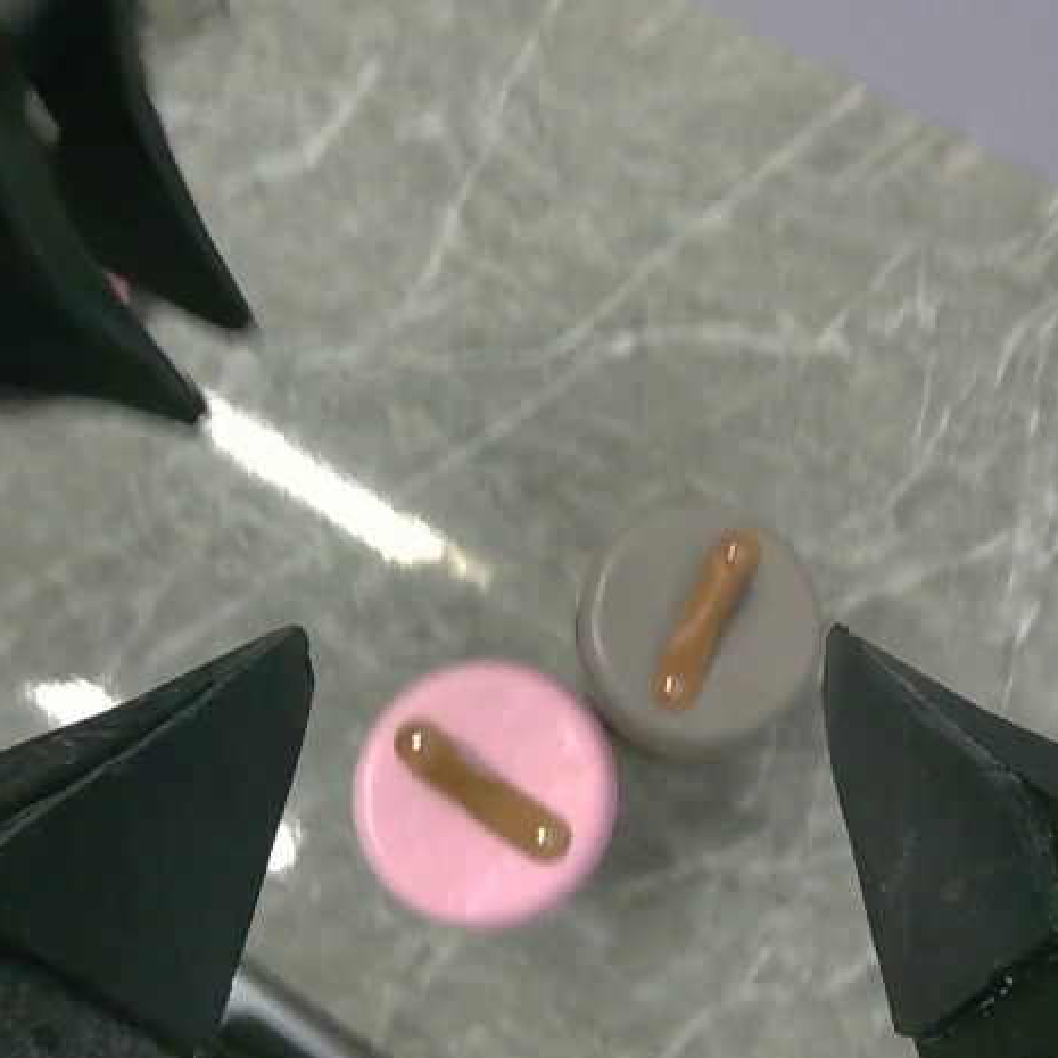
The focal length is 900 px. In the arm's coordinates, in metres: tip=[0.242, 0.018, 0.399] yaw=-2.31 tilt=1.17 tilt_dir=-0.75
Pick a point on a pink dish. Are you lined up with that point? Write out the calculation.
Pink dish: pixel (517, 726)
Where the gripper would land if it went straight down: (574, 746)
Offset right in the picture ≈ -0.023 m
Offset up in the picture ≈ 0.007 m
Picture right, in the arm's axes = (cos(yaw), sin(yaw)) = (cos(-2.31), sin(-2.31)) = (-0.674, -0.739)
Picture up, in the arm's axes = (-sin(yaw), cos(yaw)) = (0.739, -0.674)
Move = offset right × picture right + offset up × picture up = -0.023 × (-0.674, -0.739) + 0.007 × (0.739, -0.674) = (0.021, 0.012) m
New position = tip + move = (0.242, 0.018) + (0.021, 0.012) = (0.263, 0.030) m
Length of the move = √(0.021² + 0.012²) = 0.024 m
Lined up (within 0.02 m)? 0.024 ≥ 0.02, so no
